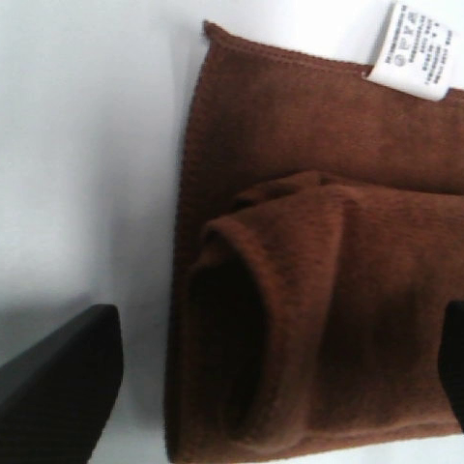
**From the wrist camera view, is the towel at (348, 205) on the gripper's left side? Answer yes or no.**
no

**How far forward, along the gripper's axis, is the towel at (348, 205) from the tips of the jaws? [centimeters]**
1.6

